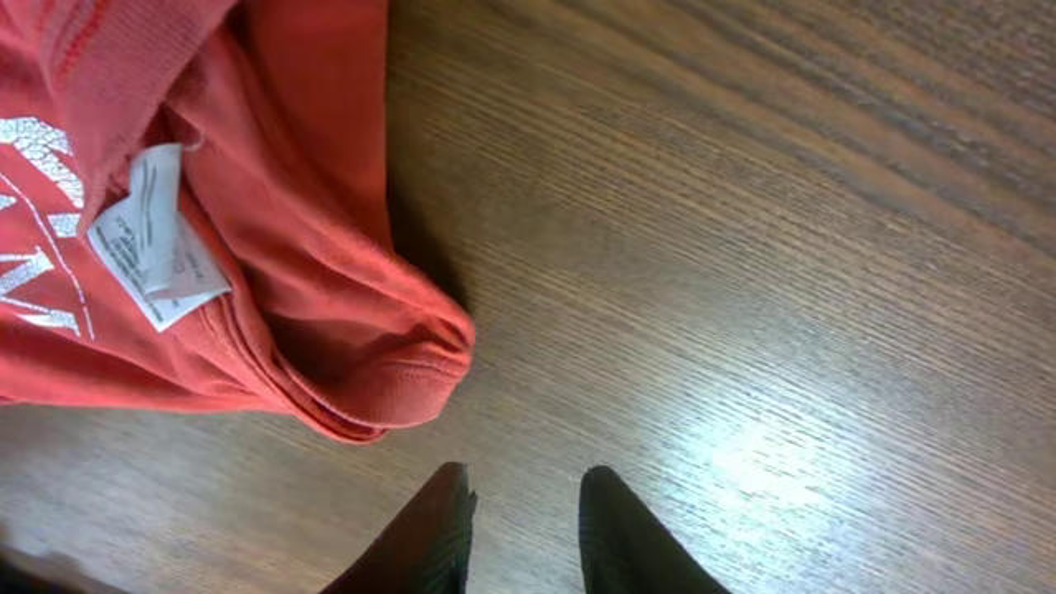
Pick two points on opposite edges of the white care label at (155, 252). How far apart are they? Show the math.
Physical size ≈ 4.3 cm
Edges: (130, 175), (178, 319)
Apparent size = √((178 - 130)² + (319 - 175)²) = 152 px
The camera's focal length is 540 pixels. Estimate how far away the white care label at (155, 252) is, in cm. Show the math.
Distance = focal length · physical size / apparent size = 540 · 4.3 / 152 = 15.3 cm
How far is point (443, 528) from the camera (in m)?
0.070
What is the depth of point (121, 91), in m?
0.139
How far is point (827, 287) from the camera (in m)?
0.165
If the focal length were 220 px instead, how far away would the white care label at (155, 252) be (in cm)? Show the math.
Distance = focal length · physical size / apparent size = 220 · 4.3 / 152 = 6.2 cm
